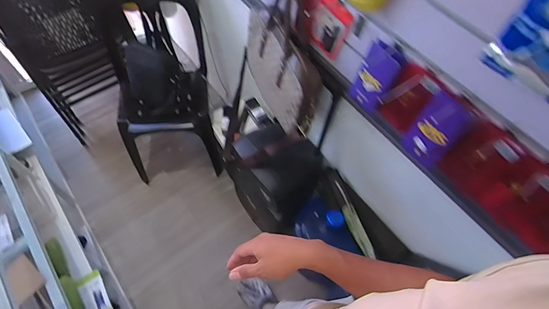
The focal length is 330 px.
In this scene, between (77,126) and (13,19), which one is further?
(77,126)

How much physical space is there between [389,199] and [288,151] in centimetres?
39.3

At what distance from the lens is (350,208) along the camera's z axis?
109.1 cm

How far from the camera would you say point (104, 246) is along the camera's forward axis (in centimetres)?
141.5

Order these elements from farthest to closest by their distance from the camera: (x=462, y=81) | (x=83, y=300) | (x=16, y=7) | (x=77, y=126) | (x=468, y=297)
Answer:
(x=77, y=126) → (x=16, y=7) → (x=83, y=300) → (x=462, y=81) → (x=468, y=297)

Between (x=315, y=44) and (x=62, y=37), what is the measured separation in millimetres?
1171

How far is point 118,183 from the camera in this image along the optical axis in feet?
5.476

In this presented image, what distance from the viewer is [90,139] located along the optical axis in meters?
1.732

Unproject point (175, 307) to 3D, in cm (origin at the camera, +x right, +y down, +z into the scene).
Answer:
(-40.8, 62.5, 134.2)

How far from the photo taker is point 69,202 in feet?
4.875

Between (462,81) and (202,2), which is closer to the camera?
(462,81)

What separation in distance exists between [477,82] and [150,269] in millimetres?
1352

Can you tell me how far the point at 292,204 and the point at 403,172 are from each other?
45.6cm

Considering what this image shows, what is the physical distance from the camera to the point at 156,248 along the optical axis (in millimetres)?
1419

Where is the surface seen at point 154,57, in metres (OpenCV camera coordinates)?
(-0.452, -0.363, 1.230)

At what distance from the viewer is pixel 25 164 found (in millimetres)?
1249

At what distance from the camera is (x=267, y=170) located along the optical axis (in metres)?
1.129

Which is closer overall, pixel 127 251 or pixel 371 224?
pixel 371 224

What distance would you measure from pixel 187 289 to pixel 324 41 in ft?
3.648

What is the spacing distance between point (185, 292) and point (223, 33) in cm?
110.1

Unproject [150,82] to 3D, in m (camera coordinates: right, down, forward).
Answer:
(-0.498, -0.286, 1.310)

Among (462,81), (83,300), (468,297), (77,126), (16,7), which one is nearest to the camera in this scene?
(468,297)

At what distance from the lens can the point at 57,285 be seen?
0.878 metres
